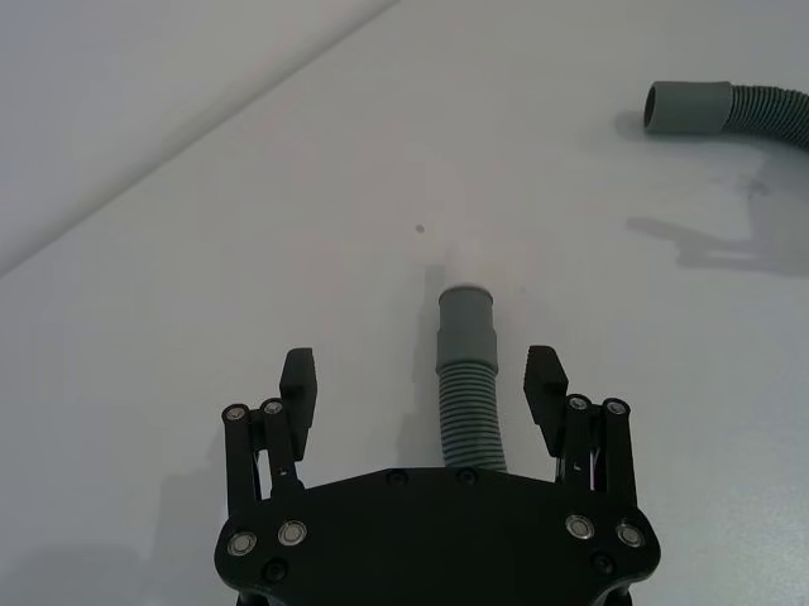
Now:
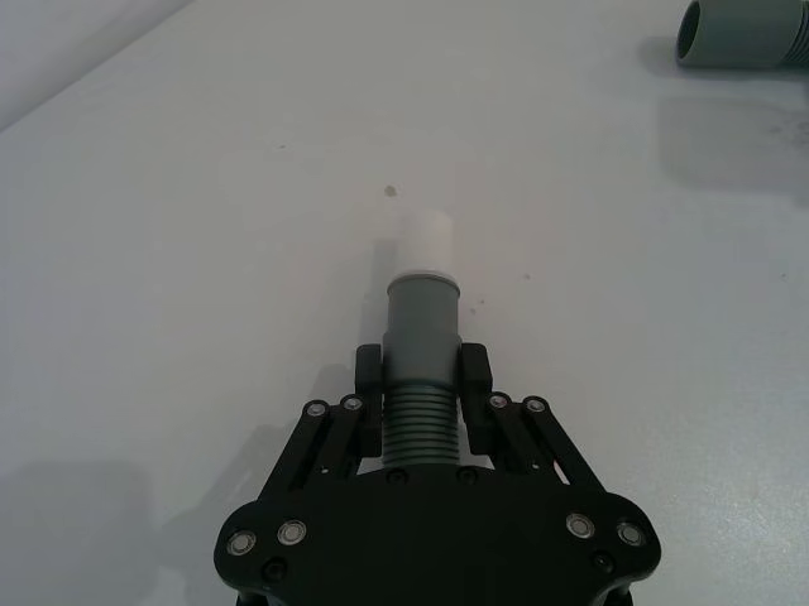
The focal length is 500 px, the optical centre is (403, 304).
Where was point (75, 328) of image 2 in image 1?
[179, 333]
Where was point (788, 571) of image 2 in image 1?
[717, 505]
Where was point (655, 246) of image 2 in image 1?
[623, 270]
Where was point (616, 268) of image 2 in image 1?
[592, 286]
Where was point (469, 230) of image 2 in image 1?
[478, 259]
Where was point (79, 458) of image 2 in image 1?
[185, 424]
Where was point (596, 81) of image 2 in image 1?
[580, 145]
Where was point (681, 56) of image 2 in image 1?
[646, 125]
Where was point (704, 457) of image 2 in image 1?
[657, 425]
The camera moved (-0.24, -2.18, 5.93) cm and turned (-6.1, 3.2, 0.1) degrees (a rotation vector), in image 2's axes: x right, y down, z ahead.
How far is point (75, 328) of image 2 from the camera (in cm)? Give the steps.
Match in image 1: (179, 333)
Lens distortion: small
With the camera's turn undone = (179, 333) rotated by (6.1, -3.2, -0.1) degrees = (145, 280)
Disparity in x = 145 - 75 = 70 px
Pixels from centre = 145 - 403 = -258 px
Depth = (focal length * move right - pixels from centre * move ahead) / disparity = (500 * (-0.24) - (-258) * 5.93) / 70 = (-120 - (-1529.94)) / 70 = 1409.94 / 70 = 20.1 cm
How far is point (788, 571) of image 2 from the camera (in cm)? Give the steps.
Match in image 1: (717, 505)
Lens distortion: small
With the camera's turn undone = (717, 505) rotated by (6.1, -3.2, -0.1) degrees = (670, 440)
Disparity in y = 440 - 571 = -131 px
Pixels from centre = 440 - 304 = 136 px
Depth = (focal length * move down - pixels from centre * move ahead) / disparity = (500 * (-2.18) - 136 * 5.93) / (-131) = (-1090 - 806.48) / (-131) = -1896.48 / (-131) = 14.5 cm
